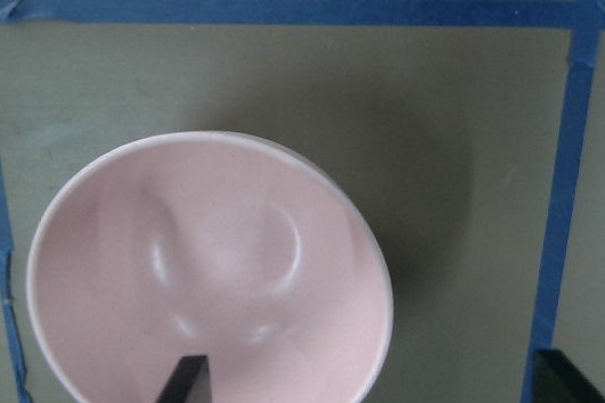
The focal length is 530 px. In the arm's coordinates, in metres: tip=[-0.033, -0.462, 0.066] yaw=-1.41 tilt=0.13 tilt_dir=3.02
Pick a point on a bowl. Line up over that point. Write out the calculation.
Bowl: at (212, 276)
Spot straight below the gripper: (366, 334)
Offset right in the picture ~ -0.064 m
Offset up in the picture ~ 0.001 m
Picture right, in the arm's axes = (cos(yaw), sin(yaw)) = (cos(-1.41), sin(-1.41)) = (0.160, -0.987)
Picture up, in the arm's axes = (-sin(yaw), cos(yaw)) = (0.987, 0.160)
Move = offset right * picture right + offset up * picture up = -0.064 * (0.160, -0.987) + 0.001 * (0.987, 0.160) = (-0.009, 0.063) m
Goal = tip + move = (-0.033, -0.462) + (-0.009, 0.063) = (-0.042, -0.399) m
Length of the move = sqrt((-0.009)**2 + 0.063**2) = 0.064 m
Already lined up (within 0.02 m)? 0.064 >= 0.02, so no
